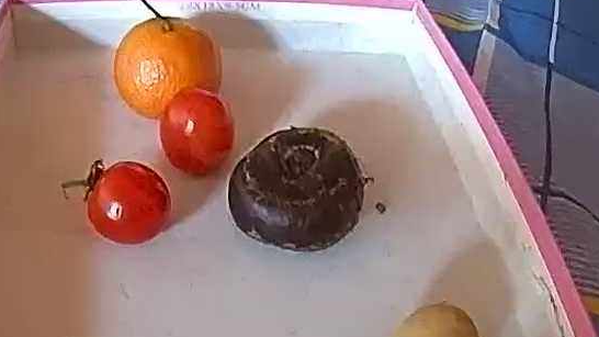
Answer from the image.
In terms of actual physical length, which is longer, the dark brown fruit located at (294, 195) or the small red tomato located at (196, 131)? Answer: The dark brown fruit
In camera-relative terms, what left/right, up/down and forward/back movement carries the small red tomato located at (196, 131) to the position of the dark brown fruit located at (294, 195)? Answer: Right by 30 mm, down by 22 mm, back by 21 mm
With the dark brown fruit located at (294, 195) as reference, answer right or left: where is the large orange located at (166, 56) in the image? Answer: Left
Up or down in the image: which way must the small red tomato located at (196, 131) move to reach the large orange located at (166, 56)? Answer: Up
